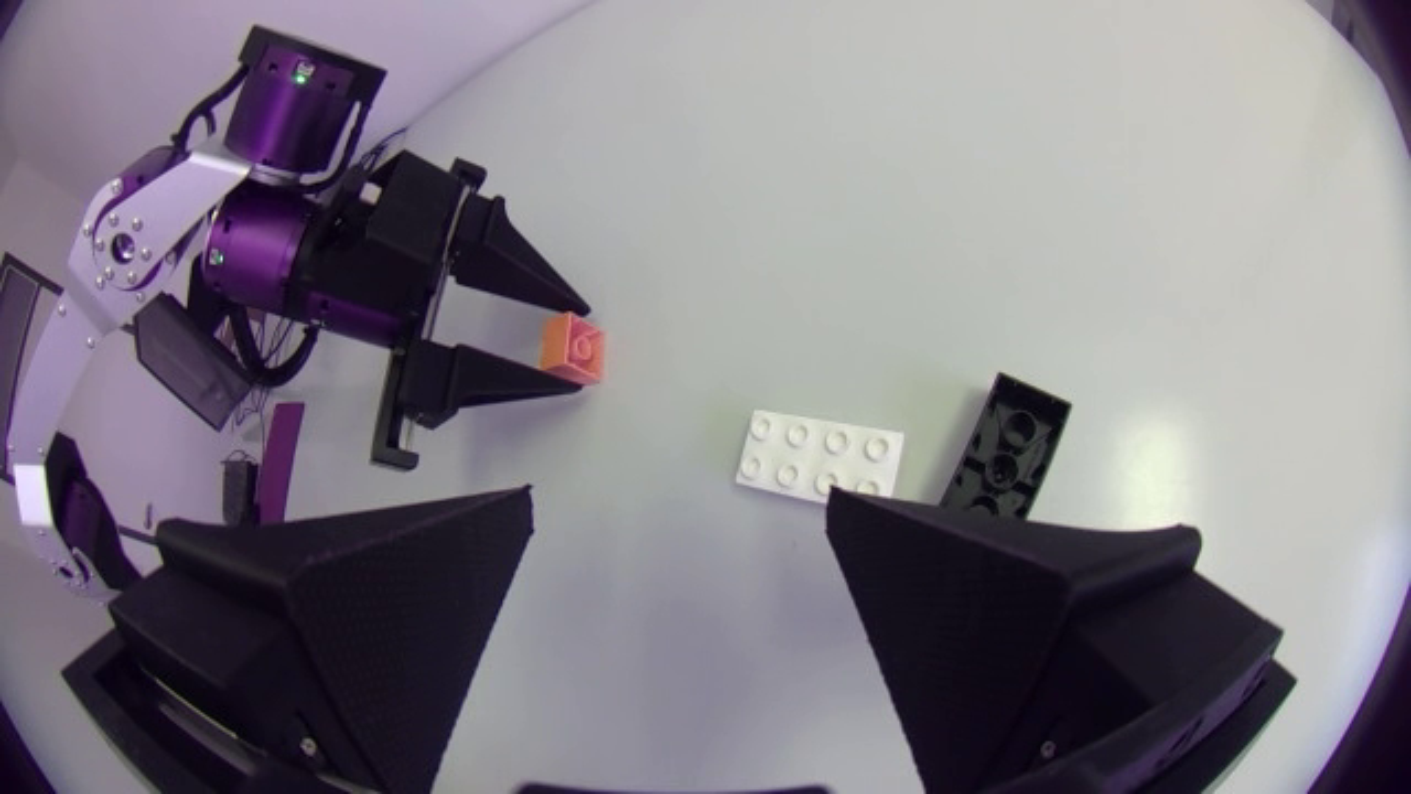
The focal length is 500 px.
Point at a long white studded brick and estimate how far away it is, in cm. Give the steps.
Position in the image: (805, 455)
Edges: (813, 499), (825, 422)
Span in pixels = √((825 − 813)² + (499 − 422)²) = 78 px
True span ≈ 3.2 cm
Distance = focal length × true span / span in pixels = 500 × 3.2 / 78 = 20.5 cm
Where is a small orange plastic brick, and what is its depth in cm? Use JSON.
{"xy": [569, 360], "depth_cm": 26.9}
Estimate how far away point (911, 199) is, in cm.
21.7
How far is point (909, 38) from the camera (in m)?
0.249
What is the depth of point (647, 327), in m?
0.276
